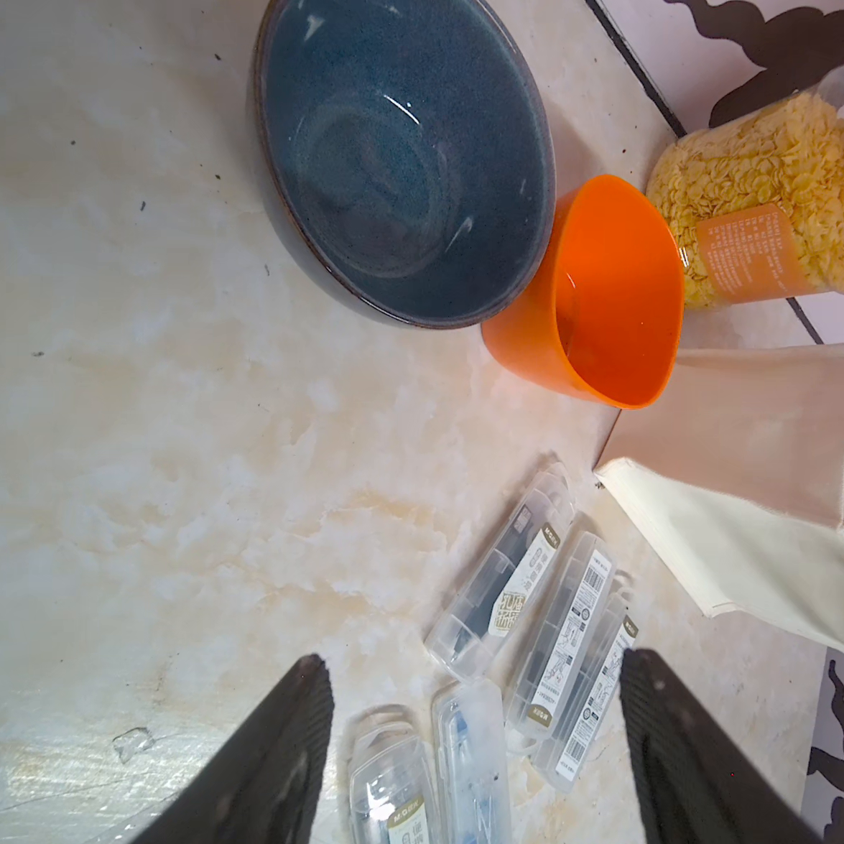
From the camera's view, to sweep the orange cup away from the gripper, do you sweep to the right?
(A) yes
(B) no
Answer: A
If the orange cup must leave the photo by the nearest side, which way does it travel, left or right?
(A) left
(B) right
Answer: B
